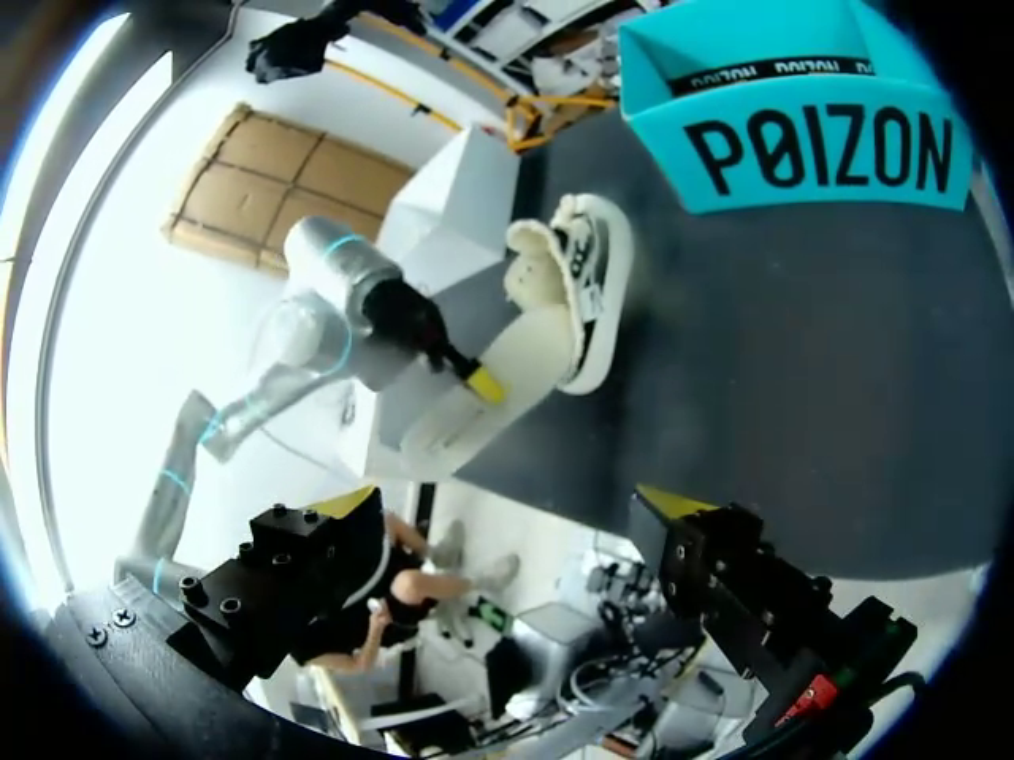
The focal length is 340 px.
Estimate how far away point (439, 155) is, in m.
0.654
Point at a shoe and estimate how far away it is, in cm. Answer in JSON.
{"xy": [575, 260], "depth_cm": 33.0}
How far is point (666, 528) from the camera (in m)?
0.077
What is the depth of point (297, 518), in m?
0.069
